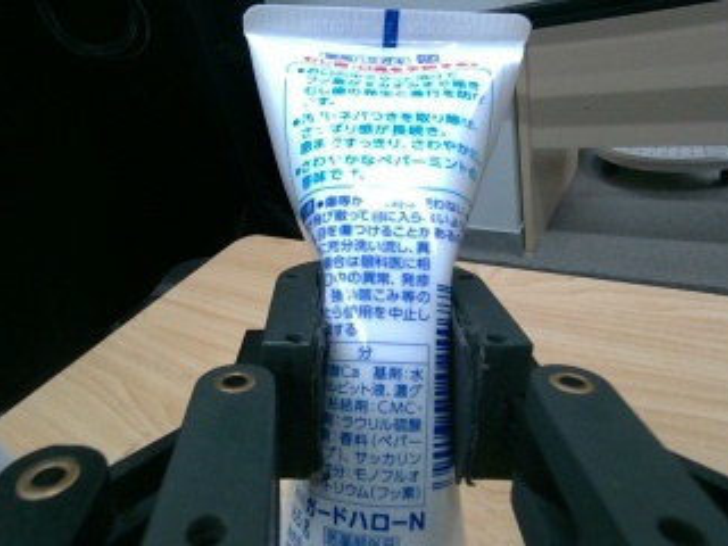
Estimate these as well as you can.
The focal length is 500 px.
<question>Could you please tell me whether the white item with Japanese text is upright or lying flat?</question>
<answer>It is upright, with its flat crimped end at the top.</answer>
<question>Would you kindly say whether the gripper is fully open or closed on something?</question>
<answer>The gripper is closed on an object held between its jaws.</answer>
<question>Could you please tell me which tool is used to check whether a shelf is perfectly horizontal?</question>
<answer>A spirit level.</answer>
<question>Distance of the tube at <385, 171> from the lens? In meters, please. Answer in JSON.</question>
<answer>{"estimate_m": 0.09}</answer>
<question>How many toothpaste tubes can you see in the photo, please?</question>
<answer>Just one.</answer>
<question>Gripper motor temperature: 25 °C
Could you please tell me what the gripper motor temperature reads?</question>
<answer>The gripper motor temperature reads 25 °C.</answer>
